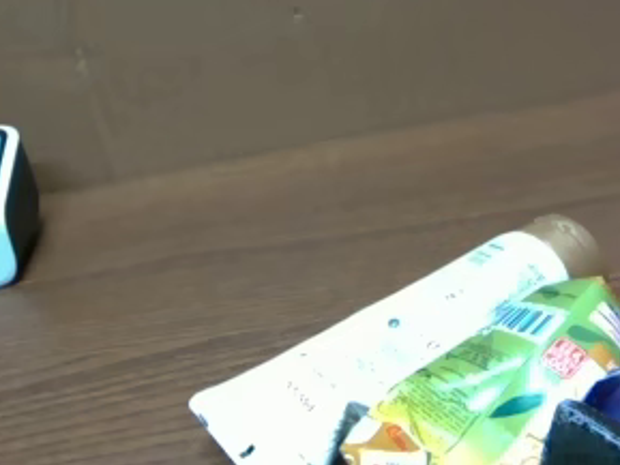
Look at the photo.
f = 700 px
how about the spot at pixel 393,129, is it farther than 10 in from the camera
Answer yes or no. Yes
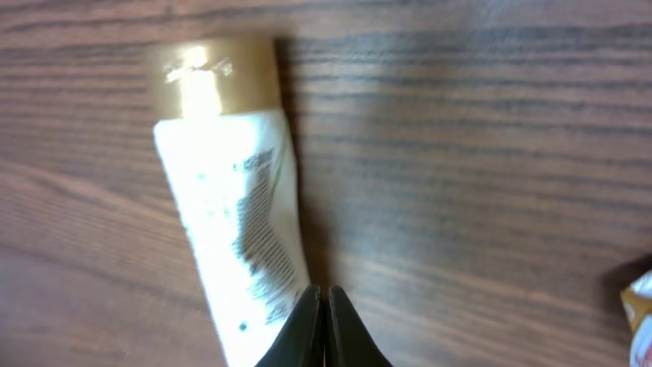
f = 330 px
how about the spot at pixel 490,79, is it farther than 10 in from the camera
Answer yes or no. No
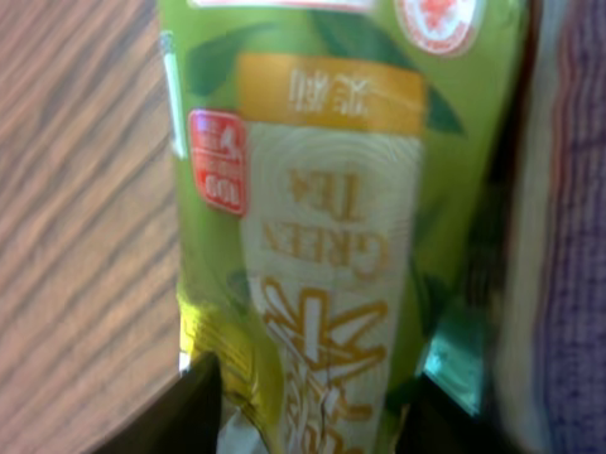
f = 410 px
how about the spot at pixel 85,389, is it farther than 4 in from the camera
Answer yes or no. Yes
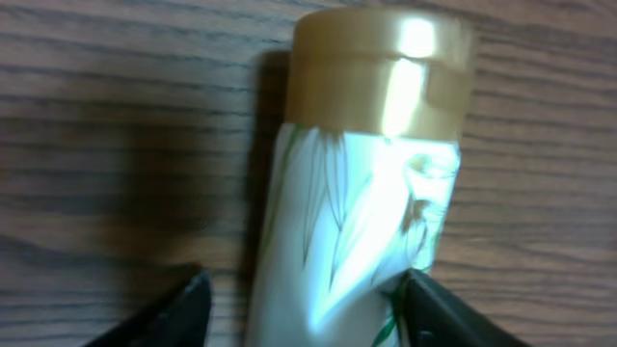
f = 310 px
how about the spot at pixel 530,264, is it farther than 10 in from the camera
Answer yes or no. No
